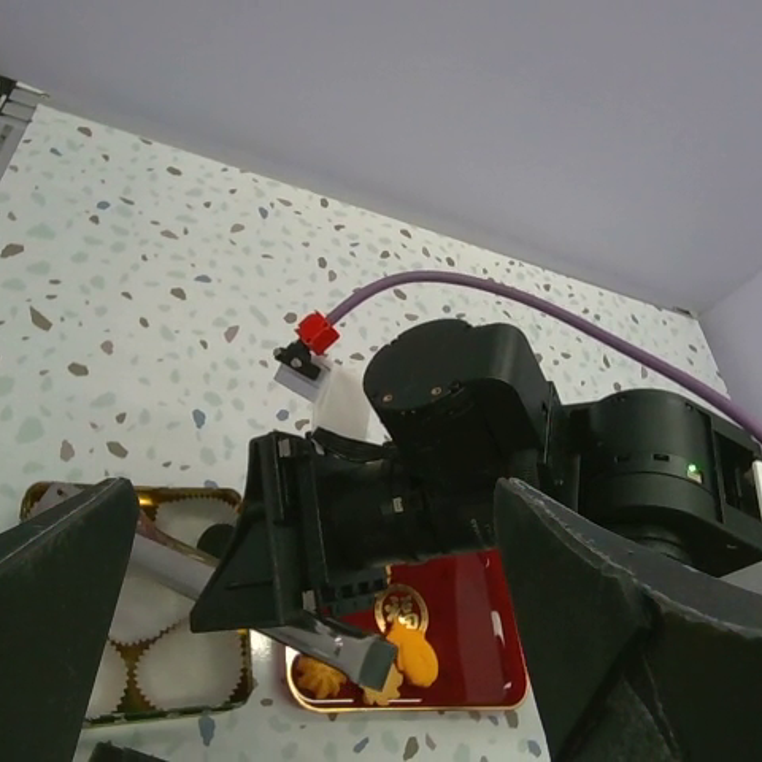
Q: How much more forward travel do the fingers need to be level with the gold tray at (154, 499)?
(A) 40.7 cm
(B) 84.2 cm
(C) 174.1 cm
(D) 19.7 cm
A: D
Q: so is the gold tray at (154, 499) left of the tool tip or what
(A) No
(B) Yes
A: B
